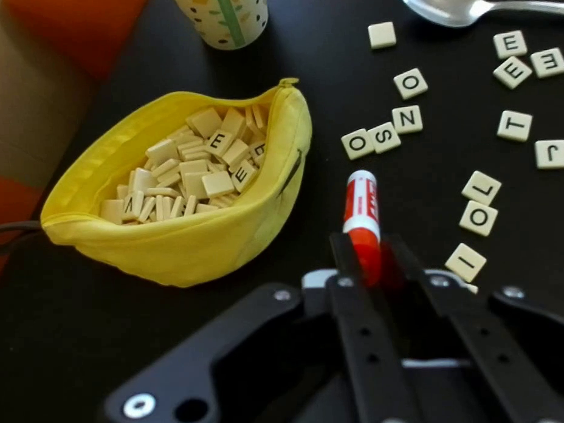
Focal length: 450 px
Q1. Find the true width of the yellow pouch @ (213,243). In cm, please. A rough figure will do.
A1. 17 cm

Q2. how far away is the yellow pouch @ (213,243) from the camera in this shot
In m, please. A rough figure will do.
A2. 0.28 m

